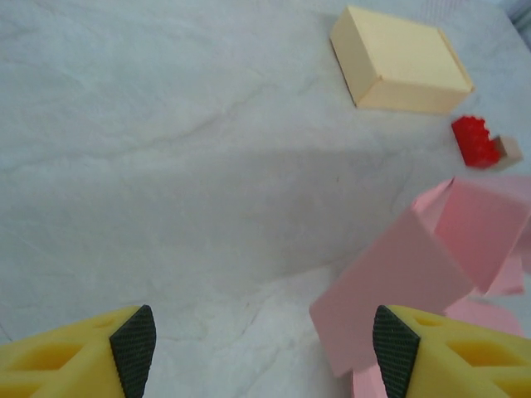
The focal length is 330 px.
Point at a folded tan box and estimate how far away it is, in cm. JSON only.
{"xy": [398, 62], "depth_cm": 34.6}
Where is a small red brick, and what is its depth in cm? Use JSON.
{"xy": [473, 139], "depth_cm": 38.3}
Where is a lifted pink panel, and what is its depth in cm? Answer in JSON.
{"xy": [398, 283], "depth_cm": 15.3}
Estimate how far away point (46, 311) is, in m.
0.183
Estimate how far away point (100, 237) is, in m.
0.209
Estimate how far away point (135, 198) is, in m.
0.227
